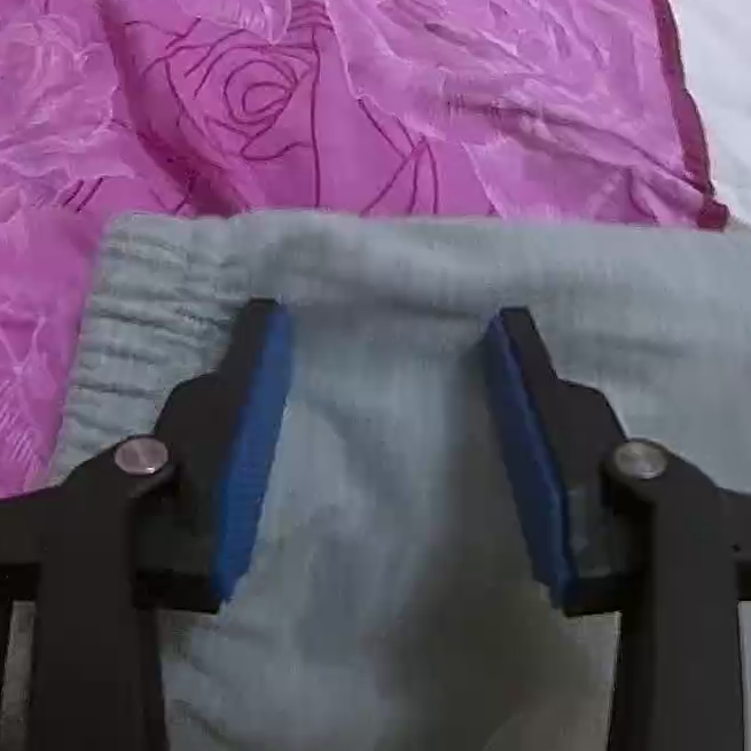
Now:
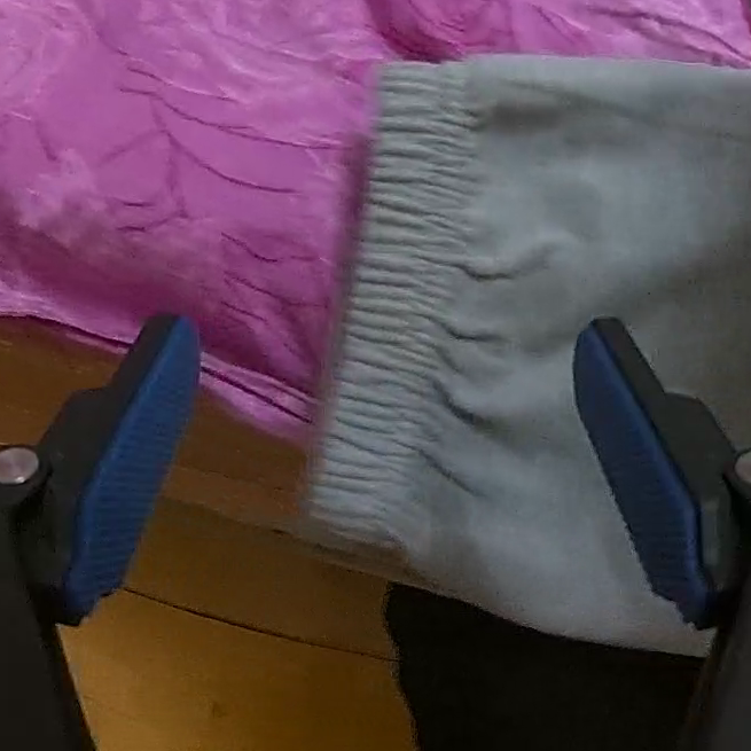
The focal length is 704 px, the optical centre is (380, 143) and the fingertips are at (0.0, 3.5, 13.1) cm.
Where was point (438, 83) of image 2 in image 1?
[185, 251]
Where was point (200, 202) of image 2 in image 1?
out of view
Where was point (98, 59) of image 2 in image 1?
out of view
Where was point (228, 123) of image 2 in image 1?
out of view
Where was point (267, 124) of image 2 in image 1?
out of view
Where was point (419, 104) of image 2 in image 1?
[154, 284]
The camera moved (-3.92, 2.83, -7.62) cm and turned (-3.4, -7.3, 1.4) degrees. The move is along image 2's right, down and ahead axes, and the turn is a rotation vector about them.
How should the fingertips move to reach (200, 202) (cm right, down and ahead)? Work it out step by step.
Match in image 1: out of view, so can't triangulate
Depth ≈ 19.0 cm
Right of the camera = (x - centre x) * depth / focal length = (200 - 380) * 19.0 / 704 = -4.9 cm
Down from the camera = (y - centre y) * depth / focal length = (202 - 143) * 19.0 / 704 = 1.6 cm
From the fingertips = (right, down, depth) - fingertips = (-4.9, 1.6, 19.0) - (0.0, 3.5, 13.1) = (-4.9, -1.9, 5.9) cm
Is that point where the fingertips would close? no
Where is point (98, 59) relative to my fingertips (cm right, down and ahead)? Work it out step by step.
Match in image 1: out of view, so can't triangulate
Depth ≈ 22.3 cm
Right of the camera ≈ -9.5 cm
Down from the camera ≈ -2.8 cm
From the fingertips = (right, down, depth) - fingertips = (-9.5, -2.8, 22.3) - (0.0, 3.5, 13.1) = (-9.5, -6.3, 9.2) cm
Is that point where the fingertips would close? no
